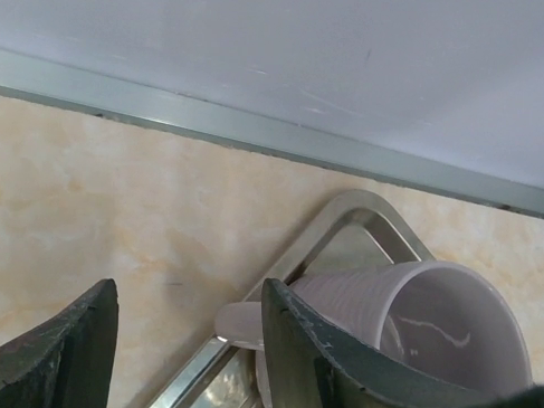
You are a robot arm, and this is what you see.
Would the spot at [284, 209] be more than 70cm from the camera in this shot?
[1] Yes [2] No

[2]

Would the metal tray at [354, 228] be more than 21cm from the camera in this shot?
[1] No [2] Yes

[2]

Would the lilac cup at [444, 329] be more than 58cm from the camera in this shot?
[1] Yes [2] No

[2]

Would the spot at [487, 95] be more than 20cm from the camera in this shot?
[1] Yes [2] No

[1]

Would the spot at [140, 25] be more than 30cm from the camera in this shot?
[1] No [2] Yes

[1]

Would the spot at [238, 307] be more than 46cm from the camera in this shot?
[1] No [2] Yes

[1]

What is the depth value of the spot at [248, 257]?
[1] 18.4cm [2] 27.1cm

[2]

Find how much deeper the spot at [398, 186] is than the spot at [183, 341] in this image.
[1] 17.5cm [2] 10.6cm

[2]

